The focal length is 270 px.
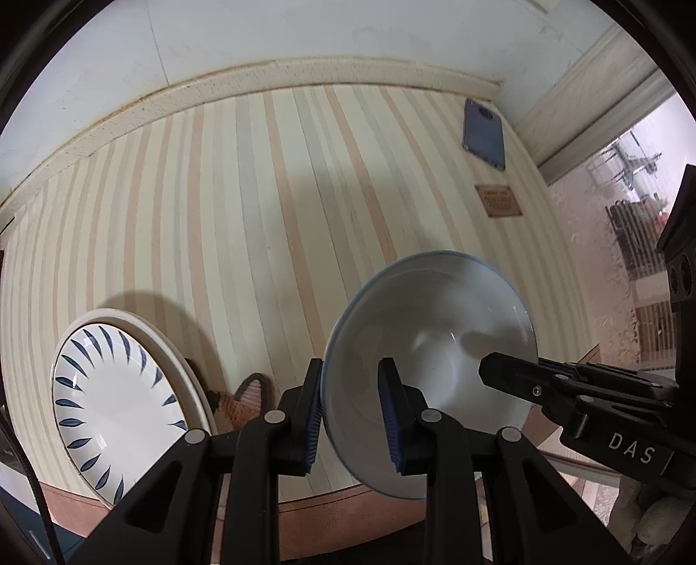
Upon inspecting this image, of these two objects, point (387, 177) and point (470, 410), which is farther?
point (387, 177)

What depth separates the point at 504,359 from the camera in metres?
0.116

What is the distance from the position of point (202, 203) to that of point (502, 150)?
416mm

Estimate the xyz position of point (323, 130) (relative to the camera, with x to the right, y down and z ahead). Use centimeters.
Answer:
(-3.1, -19.5, 27.1)

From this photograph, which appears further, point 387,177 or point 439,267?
point 387,177

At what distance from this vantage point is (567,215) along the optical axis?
1.297 feet

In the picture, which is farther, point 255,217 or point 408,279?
point 255,217

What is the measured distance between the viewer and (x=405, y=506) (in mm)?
203

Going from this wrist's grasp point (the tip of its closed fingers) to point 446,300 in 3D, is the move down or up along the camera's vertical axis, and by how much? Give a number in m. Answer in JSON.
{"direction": "up", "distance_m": 0.033}

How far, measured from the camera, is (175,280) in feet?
0.688

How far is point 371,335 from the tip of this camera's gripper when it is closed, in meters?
0.020

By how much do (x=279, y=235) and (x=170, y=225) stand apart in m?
0.117

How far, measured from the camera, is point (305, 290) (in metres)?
0.230

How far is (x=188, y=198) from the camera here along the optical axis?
0.226m

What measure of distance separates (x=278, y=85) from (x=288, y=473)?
40.6 cm

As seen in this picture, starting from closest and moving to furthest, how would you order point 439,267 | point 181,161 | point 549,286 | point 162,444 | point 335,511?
point 439,267
point 162,444
point 335,511
point 181,161
point 549,286

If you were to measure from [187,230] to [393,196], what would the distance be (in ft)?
0.696

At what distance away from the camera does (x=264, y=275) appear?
22.6cm

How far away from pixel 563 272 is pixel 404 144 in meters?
0.290

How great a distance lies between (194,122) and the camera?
246 millimetres

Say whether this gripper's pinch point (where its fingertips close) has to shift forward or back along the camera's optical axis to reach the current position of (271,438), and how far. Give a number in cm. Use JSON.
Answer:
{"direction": "back", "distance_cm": 6.4}

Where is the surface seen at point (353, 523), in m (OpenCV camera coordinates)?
(0.004, 0.223, 0.191)

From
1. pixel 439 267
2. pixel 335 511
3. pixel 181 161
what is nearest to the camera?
pixel 439 267

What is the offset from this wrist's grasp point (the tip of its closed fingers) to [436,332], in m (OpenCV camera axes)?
(0.051, -0.014, 0.017)

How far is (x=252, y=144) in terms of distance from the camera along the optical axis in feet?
0.824

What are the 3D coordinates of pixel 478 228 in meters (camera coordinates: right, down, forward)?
(0.150, -0.078, 0.280)

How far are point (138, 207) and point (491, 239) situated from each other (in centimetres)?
40.5
